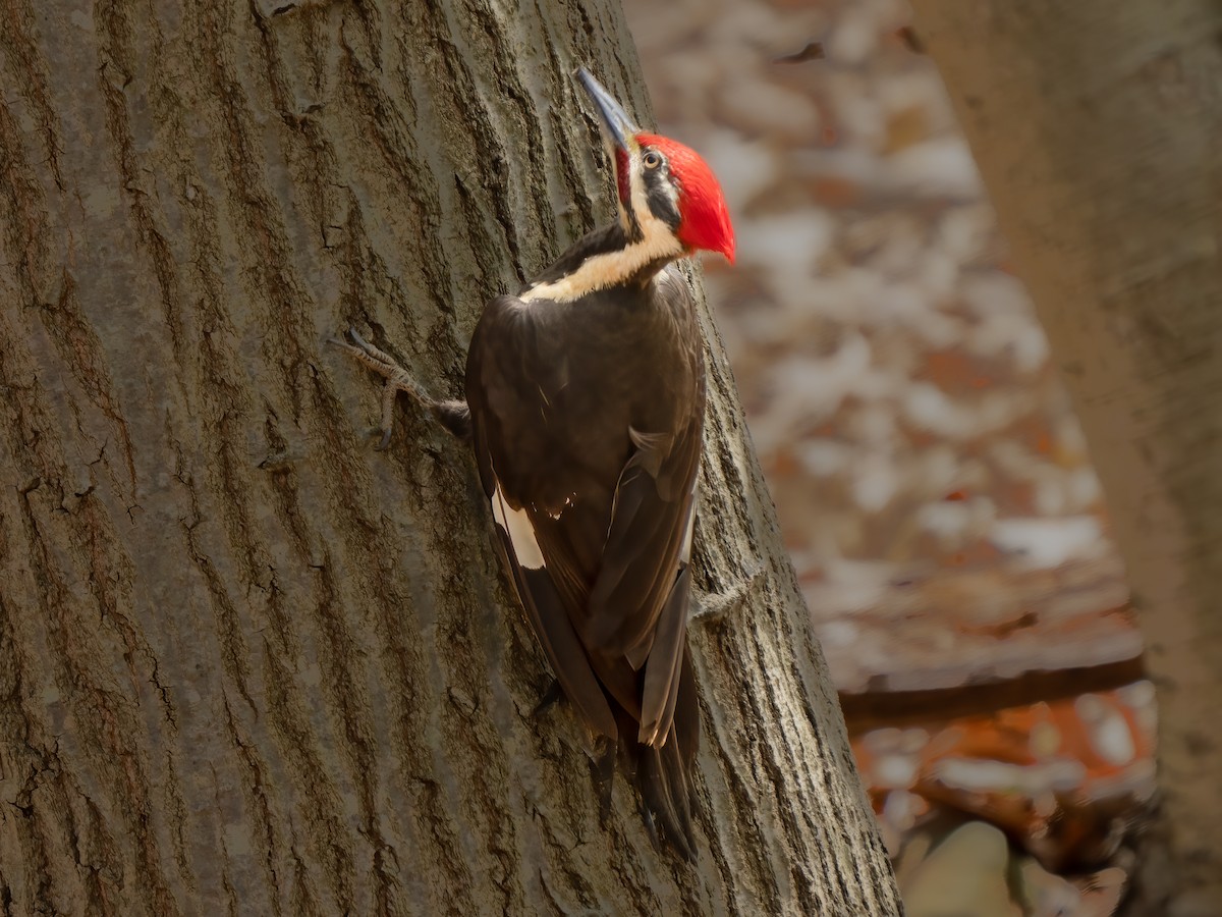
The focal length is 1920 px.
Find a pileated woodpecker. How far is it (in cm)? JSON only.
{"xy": [605, 453], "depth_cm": 106.9}
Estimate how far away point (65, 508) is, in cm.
99.1
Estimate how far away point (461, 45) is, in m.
1.032
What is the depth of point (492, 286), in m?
1.047
